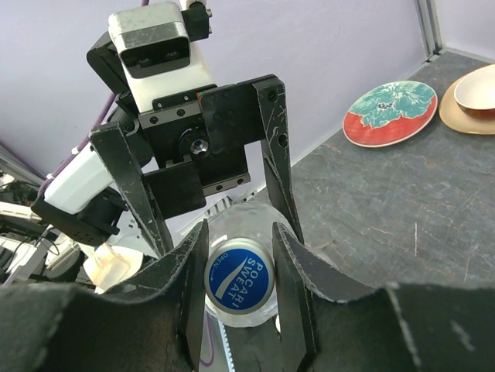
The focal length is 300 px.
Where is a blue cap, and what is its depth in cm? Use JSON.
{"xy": [240, 279], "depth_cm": 12.3}
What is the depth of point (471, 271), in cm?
47.5
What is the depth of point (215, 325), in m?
0.692
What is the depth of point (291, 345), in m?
0.095
